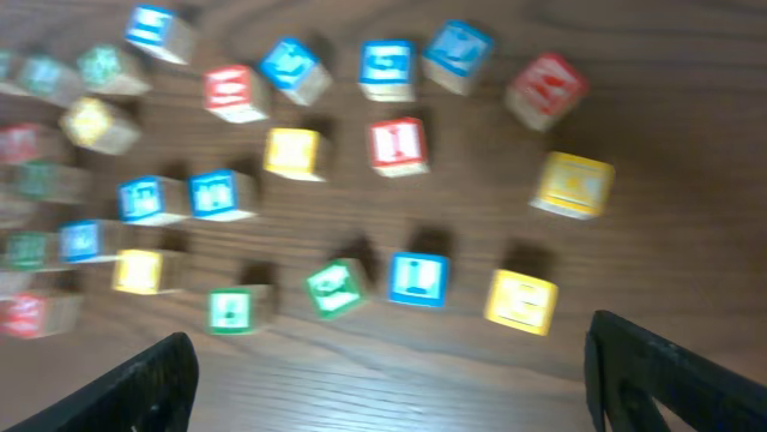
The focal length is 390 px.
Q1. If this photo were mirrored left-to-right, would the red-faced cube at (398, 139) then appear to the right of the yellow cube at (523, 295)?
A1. Yes

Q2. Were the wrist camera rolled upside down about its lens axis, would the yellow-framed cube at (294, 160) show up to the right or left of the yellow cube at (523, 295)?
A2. Right

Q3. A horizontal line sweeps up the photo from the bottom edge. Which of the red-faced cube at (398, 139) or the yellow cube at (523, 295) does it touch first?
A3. The yellow cube

